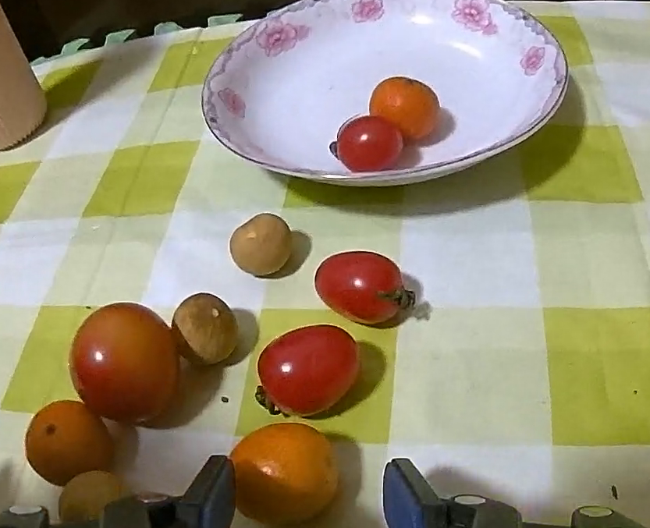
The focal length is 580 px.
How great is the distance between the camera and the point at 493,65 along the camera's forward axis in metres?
0.298

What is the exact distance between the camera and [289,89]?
1.034 feet

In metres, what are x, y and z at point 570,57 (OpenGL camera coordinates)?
(0.144, 0.125, -0.307)

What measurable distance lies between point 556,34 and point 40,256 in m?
0.325

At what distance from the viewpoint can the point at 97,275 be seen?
0.261 metres

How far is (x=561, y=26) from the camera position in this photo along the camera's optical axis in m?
0.328

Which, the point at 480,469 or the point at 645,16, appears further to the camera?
the point at 645,16

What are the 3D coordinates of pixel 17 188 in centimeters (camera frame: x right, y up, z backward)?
(-18.7, 5.1, -32.1)

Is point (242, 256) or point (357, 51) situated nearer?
point (242, 256)

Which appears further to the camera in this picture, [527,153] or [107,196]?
[107,196]

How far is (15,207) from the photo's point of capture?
1.013ft

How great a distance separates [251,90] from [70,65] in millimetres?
201

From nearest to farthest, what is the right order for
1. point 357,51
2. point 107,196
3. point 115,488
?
point 115,488 < point 107,196 < point 357,51

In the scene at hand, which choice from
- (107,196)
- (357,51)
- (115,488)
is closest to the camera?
(115,488)

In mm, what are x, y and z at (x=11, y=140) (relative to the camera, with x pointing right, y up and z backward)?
(-209, 89, -346)

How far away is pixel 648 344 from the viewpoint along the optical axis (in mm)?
193

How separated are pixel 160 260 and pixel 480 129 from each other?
0.536 feet

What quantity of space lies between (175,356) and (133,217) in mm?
110

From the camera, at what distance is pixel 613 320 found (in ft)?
0.664

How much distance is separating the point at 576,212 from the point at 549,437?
0.347 feet

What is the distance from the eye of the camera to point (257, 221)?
0.774 feet

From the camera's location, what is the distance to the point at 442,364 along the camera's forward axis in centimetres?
20.5

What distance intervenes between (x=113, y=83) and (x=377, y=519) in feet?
1.103
